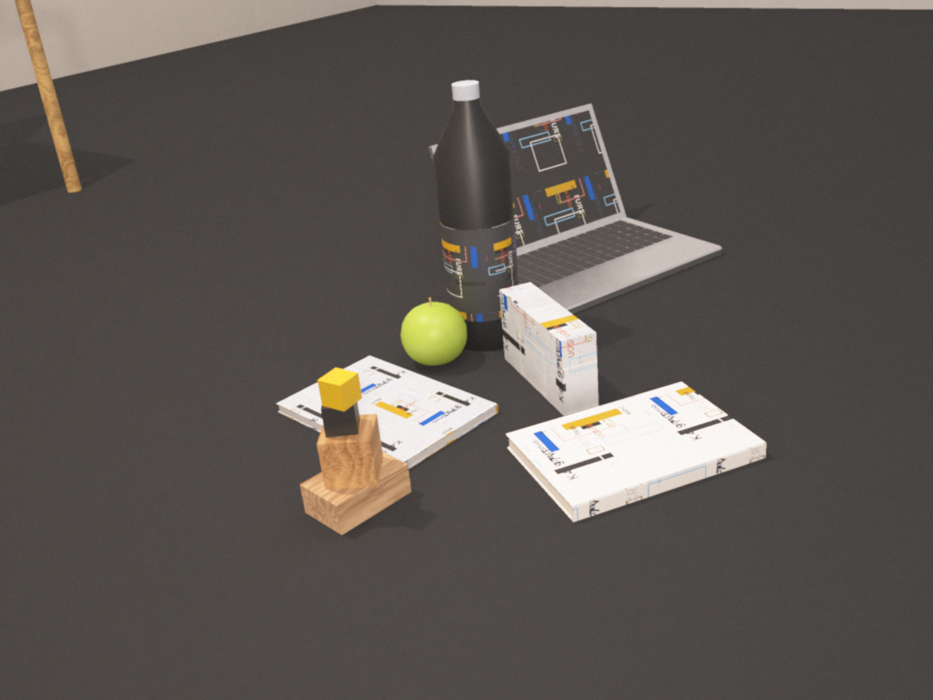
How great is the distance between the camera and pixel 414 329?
111.8cm

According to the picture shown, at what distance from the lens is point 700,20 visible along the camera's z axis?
3245mm

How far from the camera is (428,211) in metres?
1.683

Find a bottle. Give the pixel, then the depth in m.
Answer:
(476, 217), 1.102 m

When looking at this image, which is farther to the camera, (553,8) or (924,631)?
(553,8)

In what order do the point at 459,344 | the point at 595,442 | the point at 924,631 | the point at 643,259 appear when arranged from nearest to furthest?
the point at 924,631
the point at 595,442
the point at 459,344
the point at 643,259

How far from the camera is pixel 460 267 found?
3.727 feet

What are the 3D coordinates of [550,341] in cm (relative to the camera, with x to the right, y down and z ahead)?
(8.7, -0.8, 100.8)

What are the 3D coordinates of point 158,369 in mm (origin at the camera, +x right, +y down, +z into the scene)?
(-383, 25, 1213)

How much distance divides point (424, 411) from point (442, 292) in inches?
13.82

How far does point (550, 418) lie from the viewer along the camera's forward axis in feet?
3.354

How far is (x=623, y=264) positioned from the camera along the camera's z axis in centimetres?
135.7

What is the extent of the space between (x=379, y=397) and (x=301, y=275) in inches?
17.52

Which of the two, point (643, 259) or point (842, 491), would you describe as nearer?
point (842, 491)

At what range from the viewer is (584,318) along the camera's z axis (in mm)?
1237

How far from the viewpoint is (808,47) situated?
267.1 centimetres

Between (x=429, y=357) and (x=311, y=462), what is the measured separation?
207mm

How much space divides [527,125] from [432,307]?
44.8cm
